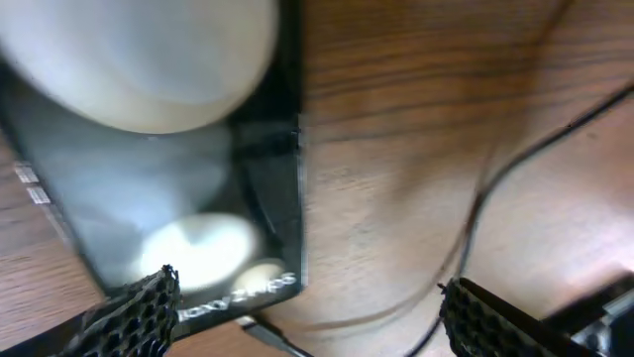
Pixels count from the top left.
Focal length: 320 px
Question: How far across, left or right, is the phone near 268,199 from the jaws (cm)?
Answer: 1.7 cm left, roughly.

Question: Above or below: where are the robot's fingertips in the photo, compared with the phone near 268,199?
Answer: In the photo, the robot's fingertips are below the phone near 268,199.

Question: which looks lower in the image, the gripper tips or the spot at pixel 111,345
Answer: In the image, the spot at pixel 111,345 appears lower than the gripper tips.

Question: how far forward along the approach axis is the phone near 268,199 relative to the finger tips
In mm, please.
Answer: About 30 mm, forward only.

